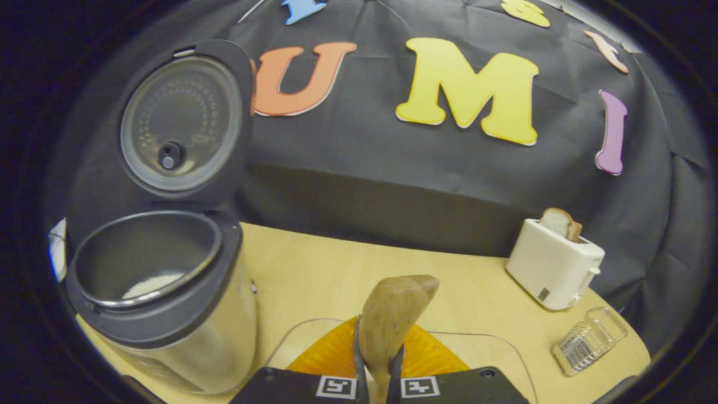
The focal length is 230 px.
For my depth test, please say which of the wooden spoon at (x=390, y=313) and the white toaster at (x=554, y=264) is the farther object. -> white toaster
Depth of the spot at pixel (x=271, y=117) from the viewer in millimetres? -> 612
Of the spot at pixel (x=414, y=272) and the spot at pixel (x=381, y=198), which lies nearer to the camera? -> spot at pixel (x=414, y=272)
Is the distance from the camera to the spot at pixel (x=523, y=268) smaller than the distance from the camera to the spot at pixel (x=481, y=251)? -> Yep.
